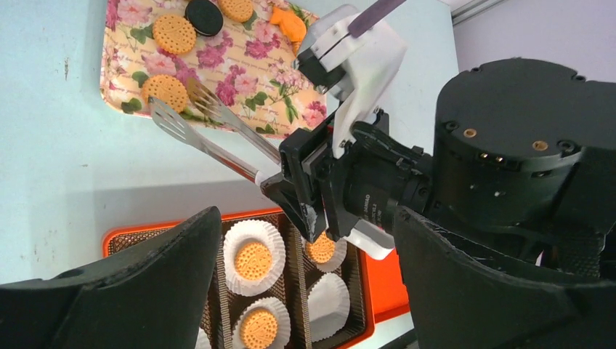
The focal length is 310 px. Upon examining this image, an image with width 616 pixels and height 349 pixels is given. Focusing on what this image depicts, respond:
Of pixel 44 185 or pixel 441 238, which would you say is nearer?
pixel 441 238

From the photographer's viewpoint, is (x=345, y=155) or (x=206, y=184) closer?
(x=345, y=155)

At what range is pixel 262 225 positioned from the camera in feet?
1.333

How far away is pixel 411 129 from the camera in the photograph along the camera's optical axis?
642 mm

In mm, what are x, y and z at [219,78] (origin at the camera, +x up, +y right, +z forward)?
(128, -119, 410)

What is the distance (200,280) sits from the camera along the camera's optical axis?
0.394 feet

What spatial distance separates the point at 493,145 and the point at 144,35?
0.391 metres

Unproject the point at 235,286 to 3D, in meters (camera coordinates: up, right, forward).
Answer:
(-0.137, -0.091, 0.383)

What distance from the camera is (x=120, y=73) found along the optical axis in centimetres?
34.3

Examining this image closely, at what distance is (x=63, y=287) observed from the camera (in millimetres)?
56

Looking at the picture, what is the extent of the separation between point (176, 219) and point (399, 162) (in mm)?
280

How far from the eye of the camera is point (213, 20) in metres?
0.400

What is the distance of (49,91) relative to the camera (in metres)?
0.309

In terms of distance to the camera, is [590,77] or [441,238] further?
[590,77]

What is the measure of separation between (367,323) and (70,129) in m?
0.446

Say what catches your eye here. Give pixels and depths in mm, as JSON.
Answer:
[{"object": "floral tray", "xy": [239, 65], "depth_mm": 427}]

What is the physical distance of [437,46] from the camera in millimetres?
733

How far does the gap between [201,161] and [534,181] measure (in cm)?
35.1
